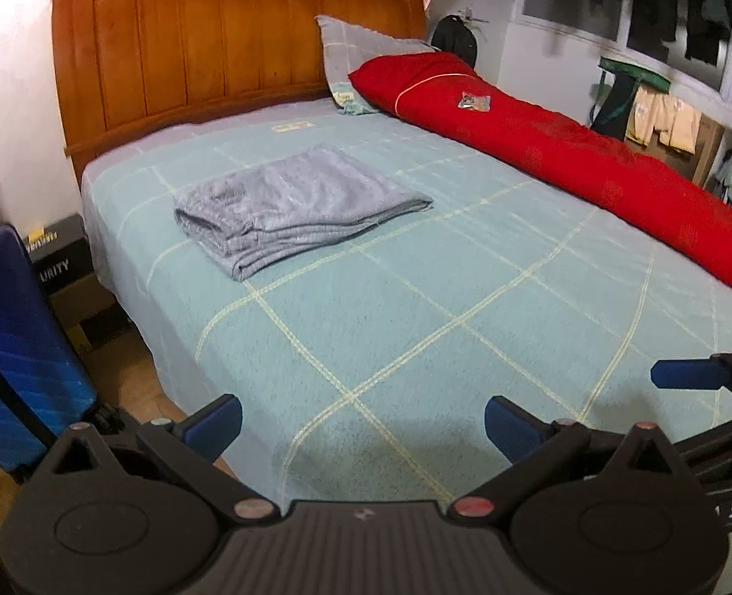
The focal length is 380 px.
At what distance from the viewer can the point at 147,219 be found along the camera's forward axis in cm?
47.1

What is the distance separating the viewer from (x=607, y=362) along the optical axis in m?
0.33

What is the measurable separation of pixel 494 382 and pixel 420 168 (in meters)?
0.49

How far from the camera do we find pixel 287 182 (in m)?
0.51

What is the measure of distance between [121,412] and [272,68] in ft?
3.70

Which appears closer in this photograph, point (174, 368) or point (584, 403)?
point (584, 403)

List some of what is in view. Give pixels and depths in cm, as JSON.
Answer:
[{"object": "small packet", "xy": [475, 102], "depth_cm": 86.0}, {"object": "red quilt", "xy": [594, 162], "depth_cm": 66.4}, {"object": "teal bedspread", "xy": [418, 323], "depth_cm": 35.1}, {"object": "grey garment", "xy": [288, 205], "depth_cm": 47.4}]

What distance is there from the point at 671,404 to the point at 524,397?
0.19 meters

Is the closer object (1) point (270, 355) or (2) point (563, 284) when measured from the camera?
(1) point (270, 355)

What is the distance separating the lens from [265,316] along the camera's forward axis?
13.49 inches

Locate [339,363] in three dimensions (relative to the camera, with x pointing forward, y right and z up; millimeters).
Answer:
(307, -22, -55)

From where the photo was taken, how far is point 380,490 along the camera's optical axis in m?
0.23

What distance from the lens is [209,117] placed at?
94.3 cm

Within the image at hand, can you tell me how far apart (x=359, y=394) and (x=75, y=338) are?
39.44 inches

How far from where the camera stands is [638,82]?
1.18 m

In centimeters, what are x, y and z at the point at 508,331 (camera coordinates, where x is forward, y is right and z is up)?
(35.3, 14.2, -3.3)

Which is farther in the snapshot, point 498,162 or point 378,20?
point 378,20

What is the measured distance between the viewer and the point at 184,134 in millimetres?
791
